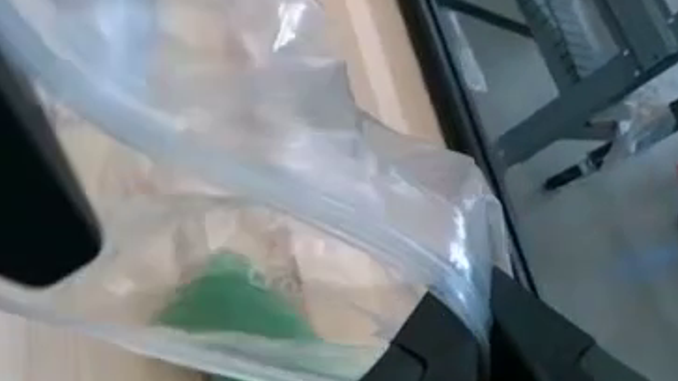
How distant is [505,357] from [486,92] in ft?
6.598

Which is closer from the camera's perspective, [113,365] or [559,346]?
[559,346]

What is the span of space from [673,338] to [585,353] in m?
2.276

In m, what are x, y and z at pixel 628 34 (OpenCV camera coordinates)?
(0.585, -0.316, 1.169)

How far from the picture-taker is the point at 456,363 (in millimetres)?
68

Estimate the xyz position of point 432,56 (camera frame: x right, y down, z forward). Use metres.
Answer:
(0.070, -0.099, 0.448)

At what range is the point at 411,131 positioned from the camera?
41.0 centimetres

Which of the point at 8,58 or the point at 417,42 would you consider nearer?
the point at 8,58

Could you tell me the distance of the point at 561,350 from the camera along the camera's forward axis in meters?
0.070

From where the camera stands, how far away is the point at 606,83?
124.0cm

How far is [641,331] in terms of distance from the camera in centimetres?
189.1

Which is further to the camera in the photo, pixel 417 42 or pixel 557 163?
pixel 557 163

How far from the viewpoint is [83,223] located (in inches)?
3.47

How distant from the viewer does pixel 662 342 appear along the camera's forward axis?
1934 millimetres

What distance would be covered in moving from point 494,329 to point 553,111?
4.500 ft

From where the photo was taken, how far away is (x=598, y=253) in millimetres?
1958

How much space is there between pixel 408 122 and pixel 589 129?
1127 millimetres
